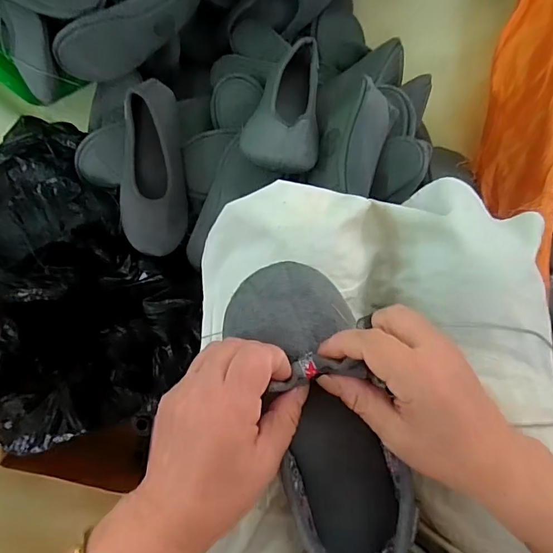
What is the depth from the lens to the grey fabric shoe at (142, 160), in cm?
62.3
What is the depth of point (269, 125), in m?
0.533
